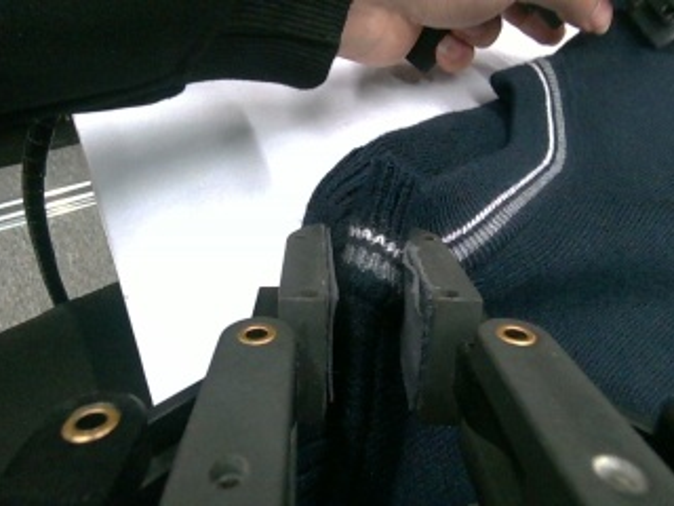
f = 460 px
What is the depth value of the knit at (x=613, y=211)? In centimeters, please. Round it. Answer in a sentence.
The knit at (x=613, y=211) sits about 20 cm away.
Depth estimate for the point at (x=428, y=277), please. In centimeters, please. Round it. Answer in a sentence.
The depth is 9 cm.
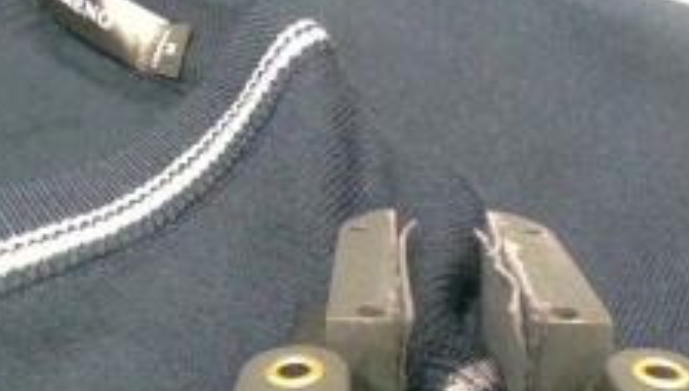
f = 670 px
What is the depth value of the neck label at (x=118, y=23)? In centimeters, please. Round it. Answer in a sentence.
The neck label at (x=118, y=23) sits about 20 cm away.
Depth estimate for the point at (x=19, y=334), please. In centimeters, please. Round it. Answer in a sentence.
The depth is 12 cm.
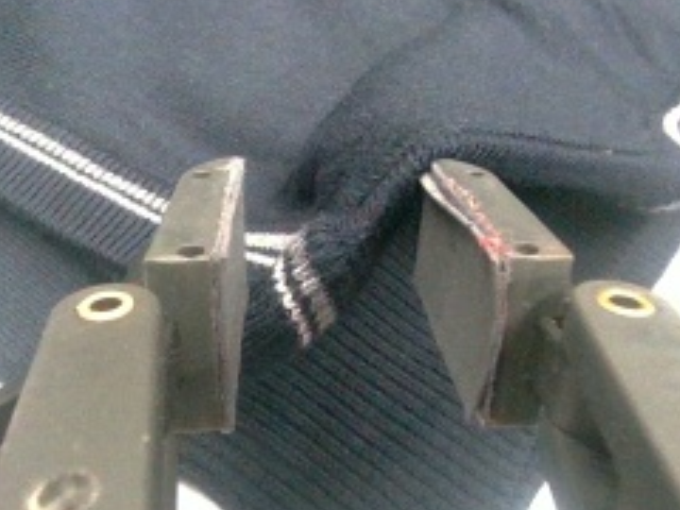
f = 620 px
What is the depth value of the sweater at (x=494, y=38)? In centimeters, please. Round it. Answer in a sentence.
The sweater at (x=494, y=38) sits about 22 cm away.
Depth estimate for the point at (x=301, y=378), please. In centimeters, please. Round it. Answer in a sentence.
The depth is 12 cm.
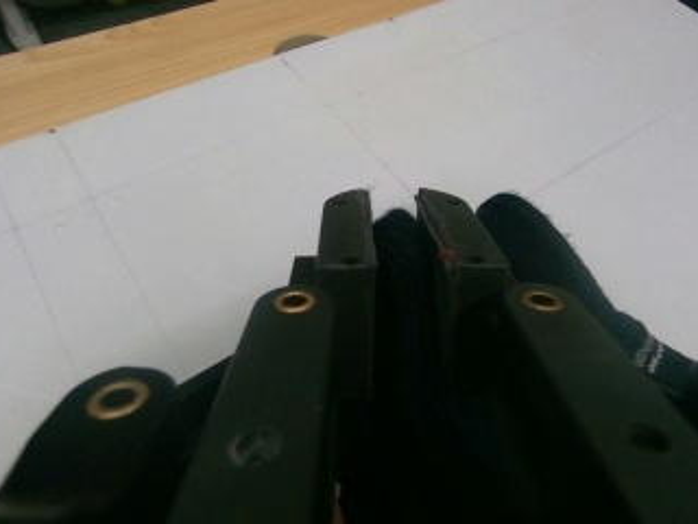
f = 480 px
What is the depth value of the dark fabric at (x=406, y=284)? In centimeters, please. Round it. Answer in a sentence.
The dark fabric at (x=406, y=284) sits about 10 cm away.
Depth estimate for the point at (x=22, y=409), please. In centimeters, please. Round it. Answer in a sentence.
The depth is 16 cm.
